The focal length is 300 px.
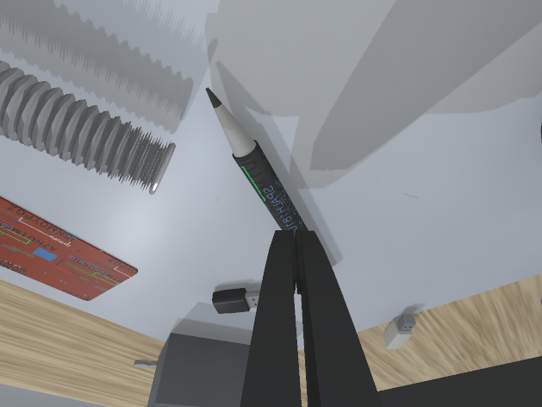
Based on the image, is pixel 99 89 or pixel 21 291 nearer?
pixel 99 89

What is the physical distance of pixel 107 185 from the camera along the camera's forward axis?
13.0 centimetres

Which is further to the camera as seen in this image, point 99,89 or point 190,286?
point 190,286

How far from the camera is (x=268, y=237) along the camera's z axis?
0.513 ft

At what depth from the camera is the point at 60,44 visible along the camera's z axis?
0.092 m

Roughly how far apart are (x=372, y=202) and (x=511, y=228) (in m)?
0.081

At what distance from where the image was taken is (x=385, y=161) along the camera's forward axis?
0.125 metres

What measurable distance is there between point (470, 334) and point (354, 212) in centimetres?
19.2

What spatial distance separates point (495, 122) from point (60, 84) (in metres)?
0.156

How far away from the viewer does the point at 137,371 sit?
0.942ft

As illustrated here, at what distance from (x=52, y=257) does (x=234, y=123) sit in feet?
0.438

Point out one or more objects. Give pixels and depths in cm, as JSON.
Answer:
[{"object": "card", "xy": [53, 254], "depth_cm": 16.1}, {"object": "plug", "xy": [234, 300], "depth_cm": 18.3}, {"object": "pen", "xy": [258, 169], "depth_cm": 11.3}, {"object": "block", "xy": [198, 375], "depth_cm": 21.8}]

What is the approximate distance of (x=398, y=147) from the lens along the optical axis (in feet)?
0.395

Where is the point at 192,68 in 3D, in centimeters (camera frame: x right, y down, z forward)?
(-2.6, -4.4, 9.8)

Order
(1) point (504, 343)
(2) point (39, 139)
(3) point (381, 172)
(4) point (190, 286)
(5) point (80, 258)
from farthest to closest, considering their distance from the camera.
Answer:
(1) point (504, 343) → (4) point (190, 286) → (5) point (80, 258) → (3) point (381, 172) → (2) point (39, 139)

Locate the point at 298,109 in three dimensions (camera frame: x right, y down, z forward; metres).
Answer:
(0.010, -0.034, 0.108)

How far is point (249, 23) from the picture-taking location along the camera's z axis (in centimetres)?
8.9

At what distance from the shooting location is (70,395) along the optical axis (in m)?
0.334
